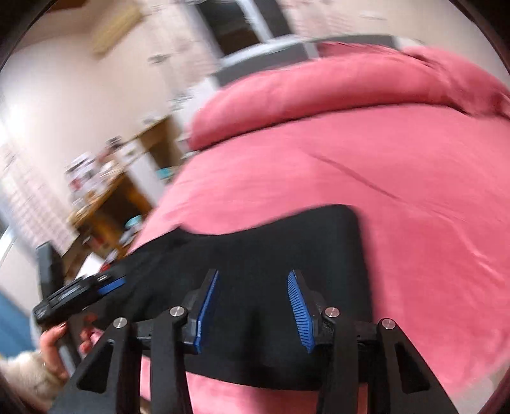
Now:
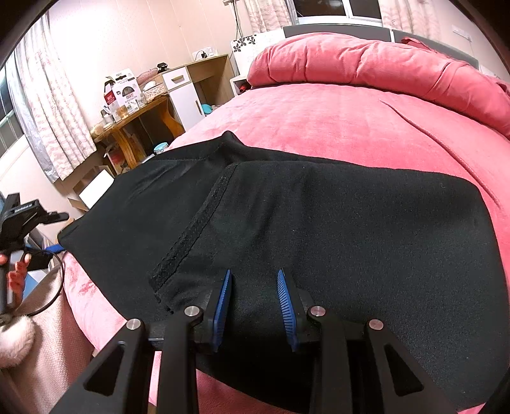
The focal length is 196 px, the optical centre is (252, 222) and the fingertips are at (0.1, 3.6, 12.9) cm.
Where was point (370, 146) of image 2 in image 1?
[280, 201]
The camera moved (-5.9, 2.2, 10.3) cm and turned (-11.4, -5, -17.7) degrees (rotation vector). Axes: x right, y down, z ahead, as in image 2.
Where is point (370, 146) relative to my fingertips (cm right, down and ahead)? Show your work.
In image 1: (280, 201)
Lens distortion: too large to triangulate
Depth by eye ≈ 20.8 cm
Right of the camera ≈ 15.3 cm
Down from the camera ≈ -10.0 cm
From the fingertips = (right, down, depth) - fingertips = (15.3, -10.0, 20.8) - (0.1, 3.6, 12.9) = (15.2, -13.6, 7.9) cm
If I closed now, would that point be between the fingertips? no
